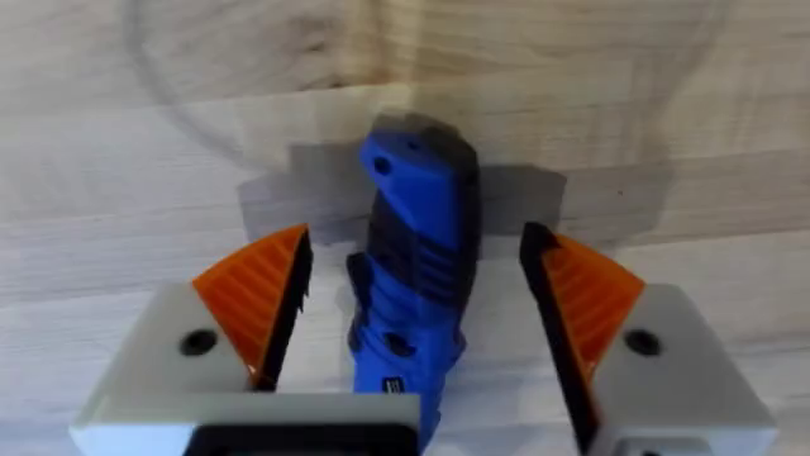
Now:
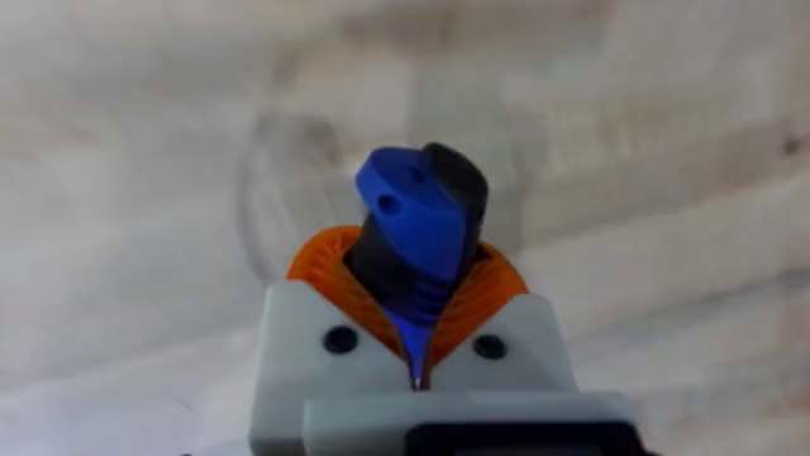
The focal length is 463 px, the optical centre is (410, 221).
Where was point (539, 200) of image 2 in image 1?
[667, 180]
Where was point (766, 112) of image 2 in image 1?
out of view
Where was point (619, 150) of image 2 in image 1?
out of view
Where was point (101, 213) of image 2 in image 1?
out of view
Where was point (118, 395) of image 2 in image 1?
[33, 339]
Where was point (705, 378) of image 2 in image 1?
[781, 402]
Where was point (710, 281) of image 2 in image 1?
out of view
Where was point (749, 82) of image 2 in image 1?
out of view
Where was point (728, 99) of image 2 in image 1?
out of view
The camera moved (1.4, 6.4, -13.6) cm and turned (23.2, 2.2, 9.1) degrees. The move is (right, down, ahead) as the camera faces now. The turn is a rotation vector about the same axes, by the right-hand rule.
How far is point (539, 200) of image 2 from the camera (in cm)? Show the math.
Same point in image 1: (667, 180)
Lens distortion: small
Without the rotation = (667, 180) rotated by (-23.2, -2.2, -9.1) degrees = (657, 330)
Shift in y = 330 - 200 = 130 px
Pixels from centre = 330 - 221 = 109 px
Depth = (focal length × move down - pixels from centre × move ahead) / shift = (463 × 6.4 - 109 × (-13.6)) / 130 = (2963.2 - (-1482.4)) / 130 = 4445.6 / 130 = 34.2 cm
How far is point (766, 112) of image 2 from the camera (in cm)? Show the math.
Same point in image 1: out of view, so can't triangulate
Estimated depth ≈ 35.0 cm
